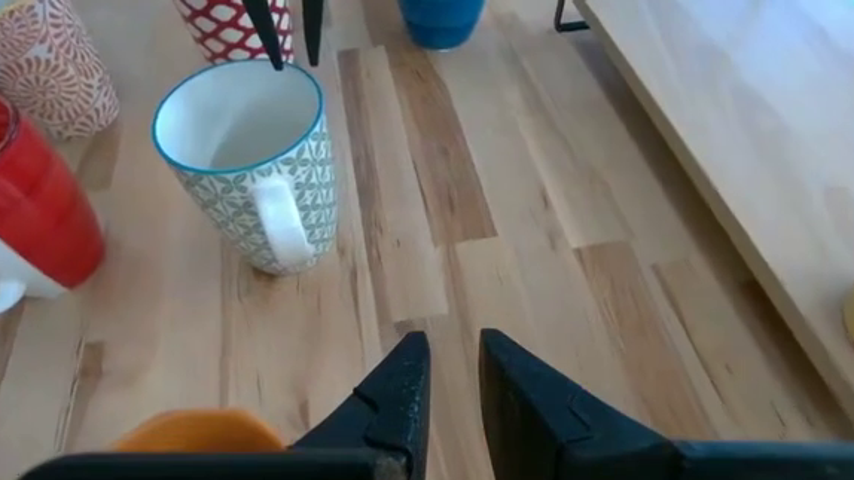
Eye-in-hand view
After a left-right flip of the image, is the grey-patterned mug near (240, 125) to the left or right of the blue mug near (448, 30)?
Answer:
Right.
Is the red-and-white patterned mug near (18, 39) in the direction the gripper goes when it moves right in the camera image?
Answer:
No.
If someone at the camera is told to take the leftmost of the two, which do they pick, the blue mug near (448, 30) or the round coffee mug near (11, 225)?
Answer:
The round coffee mug.
From the camera's angle, does the red-and-white patterned mug near (18, 39) head right if it's pushed away from the grey-patterned mug near (240, 125)?
Answer:
No.
If the left half of the photo were blacked out, could you still see the round coffee mug near (11, 225)?
Answer:
No.
